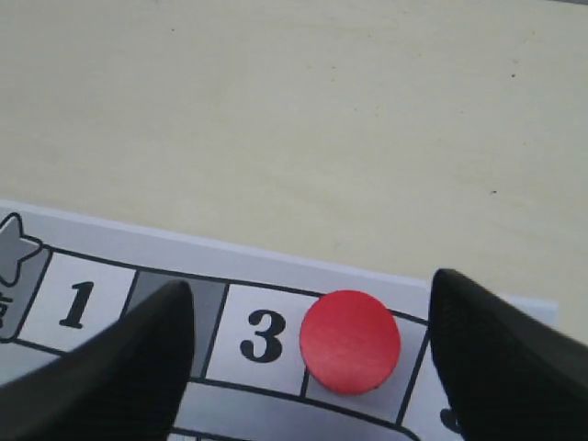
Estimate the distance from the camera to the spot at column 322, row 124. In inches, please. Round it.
10
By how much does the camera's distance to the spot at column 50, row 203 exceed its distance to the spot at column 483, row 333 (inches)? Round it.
6
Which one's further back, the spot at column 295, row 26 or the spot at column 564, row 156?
spot at column 295, row 26
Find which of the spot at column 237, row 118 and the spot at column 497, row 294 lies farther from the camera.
spot at column 237, row 118
